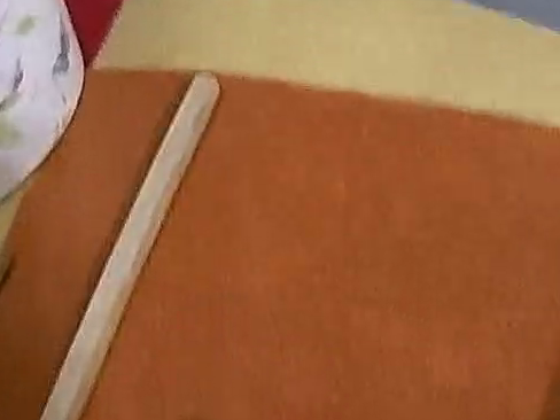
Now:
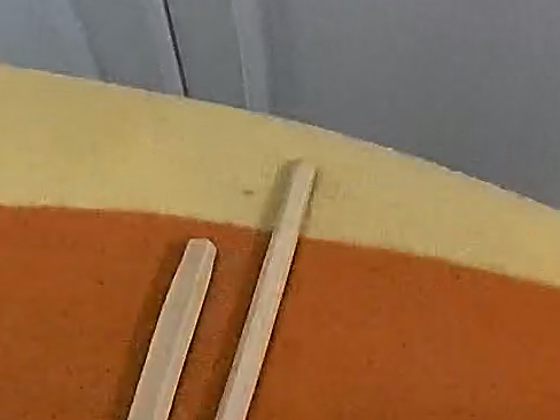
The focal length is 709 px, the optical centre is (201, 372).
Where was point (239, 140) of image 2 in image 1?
out of view
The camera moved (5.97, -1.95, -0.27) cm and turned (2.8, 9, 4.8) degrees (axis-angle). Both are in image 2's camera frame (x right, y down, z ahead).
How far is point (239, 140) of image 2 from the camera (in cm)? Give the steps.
Match in image 1: out of view, so can't triangulate
Estimated depth ≈ 16.5 cm
